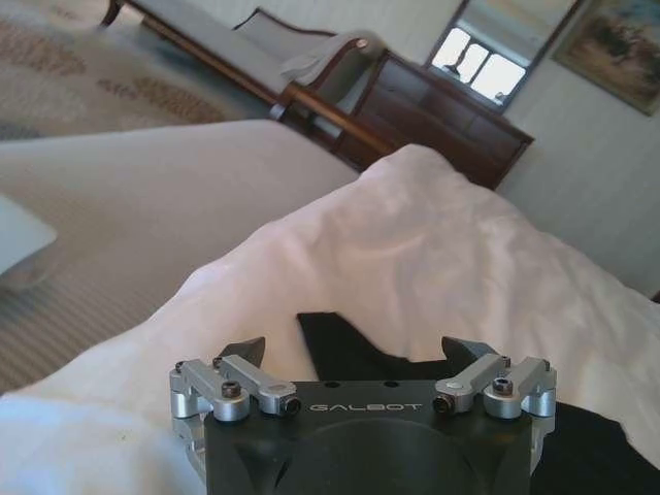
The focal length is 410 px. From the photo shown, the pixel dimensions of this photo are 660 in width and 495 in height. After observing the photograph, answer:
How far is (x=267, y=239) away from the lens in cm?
35.3

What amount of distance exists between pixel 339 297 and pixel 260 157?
826mm

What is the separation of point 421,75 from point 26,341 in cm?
282.2

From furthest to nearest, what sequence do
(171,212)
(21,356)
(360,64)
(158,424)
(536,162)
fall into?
(536,162) → (360,64) → (171,212) → (21,356) → (158,424)

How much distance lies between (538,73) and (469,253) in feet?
9.51

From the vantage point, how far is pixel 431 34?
119.76 inches

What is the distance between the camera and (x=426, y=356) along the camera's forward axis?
36.4cm

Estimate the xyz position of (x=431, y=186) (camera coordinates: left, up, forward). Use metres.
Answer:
(-0.255, 0.171, 1.045)

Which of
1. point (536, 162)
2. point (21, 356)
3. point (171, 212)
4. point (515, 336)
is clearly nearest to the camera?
point (21, 356)

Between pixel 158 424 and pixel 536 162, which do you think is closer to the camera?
pixel 158 424

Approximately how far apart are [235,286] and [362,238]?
0.726ft

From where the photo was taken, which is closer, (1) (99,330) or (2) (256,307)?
(2) (256,307)

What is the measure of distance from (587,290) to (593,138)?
260.7cm

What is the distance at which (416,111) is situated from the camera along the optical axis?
2.81 meters

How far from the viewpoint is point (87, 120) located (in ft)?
5.67

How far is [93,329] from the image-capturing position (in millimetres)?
416

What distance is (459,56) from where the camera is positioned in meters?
3.02

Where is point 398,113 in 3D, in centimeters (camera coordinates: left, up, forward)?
(-46.5, 97.3, 284.8)

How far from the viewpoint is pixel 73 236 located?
50.9 cm

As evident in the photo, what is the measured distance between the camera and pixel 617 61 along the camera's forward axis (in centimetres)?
277.6

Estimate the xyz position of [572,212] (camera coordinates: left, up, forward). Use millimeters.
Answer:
(-1885, 310, 3164)

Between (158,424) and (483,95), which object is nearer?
(158,424)

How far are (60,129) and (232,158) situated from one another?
1.04 meters
